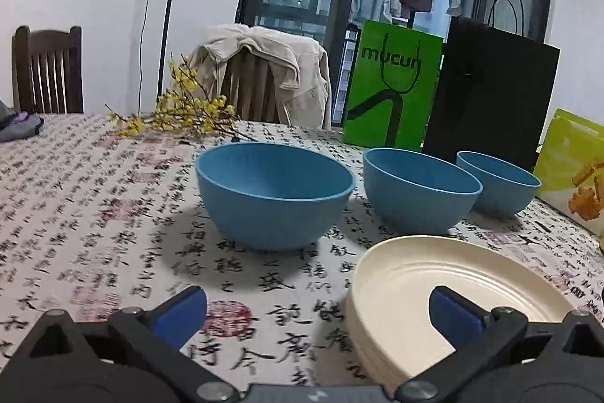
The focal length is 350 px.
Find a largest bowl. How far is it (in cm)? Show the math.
Location: (263, 215)
Edge pixels: (201, 192), (347, 201)
Apparent span = sqrt((347 - 201)^2 + (201 - 192)^2) = 146 px
Real span ≈ 12.4 cm
Distance from the camera = focal length * real span / apparent span = 350 * 12.4 / 146 = 29.7 cm
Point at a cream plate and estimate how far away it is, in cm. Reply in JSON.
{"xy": [396, 276], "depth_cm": 28.4}
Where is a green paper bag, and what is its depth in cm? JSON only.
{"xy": [396, 65], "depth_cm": 68.9}
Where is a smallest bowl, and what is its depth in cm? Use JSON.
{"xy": [510, 188], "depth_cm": 45.6}
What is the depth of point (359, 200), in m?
0.480
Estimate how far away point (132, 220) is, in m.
0.330
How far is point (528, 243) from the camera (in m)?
0.444
